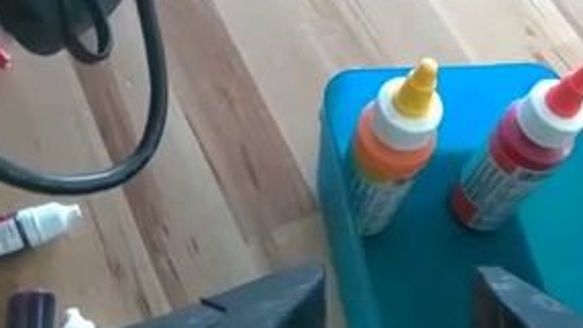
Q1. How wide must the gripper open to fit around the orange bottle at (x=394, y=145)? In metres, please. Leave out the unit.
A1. 0.032

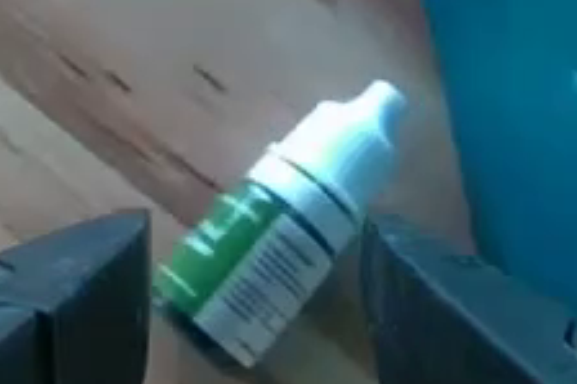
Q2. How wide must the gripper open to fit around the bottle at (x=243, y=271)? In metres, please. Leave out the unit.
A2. 0.017

